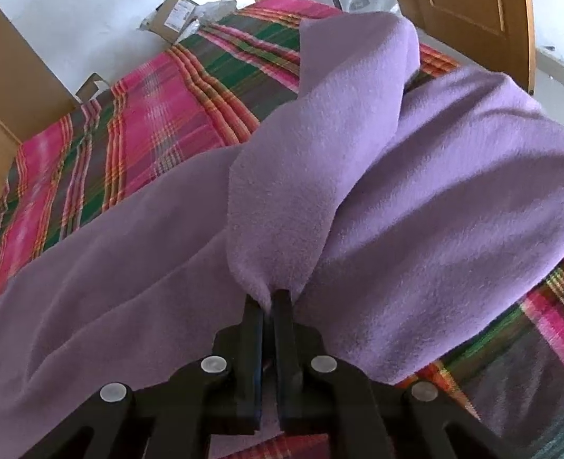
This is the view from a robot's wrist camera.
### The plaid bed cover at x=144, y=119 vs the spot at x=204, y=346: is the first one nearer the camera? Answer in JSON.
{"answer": false}

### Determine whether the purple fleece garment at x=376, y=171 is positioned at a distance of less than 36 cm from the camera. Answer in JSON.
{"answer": true}

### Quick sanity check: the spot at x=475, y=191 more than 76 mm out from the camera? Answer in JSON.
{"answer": true}

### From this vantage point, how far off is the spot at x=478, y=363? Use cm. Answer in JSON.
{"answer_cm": 9.2}

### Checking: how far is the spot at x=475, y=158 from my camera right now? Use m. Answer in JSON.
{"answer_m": 0.129}

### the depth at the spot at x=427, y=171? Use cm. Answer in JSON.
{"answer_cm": 13.3}

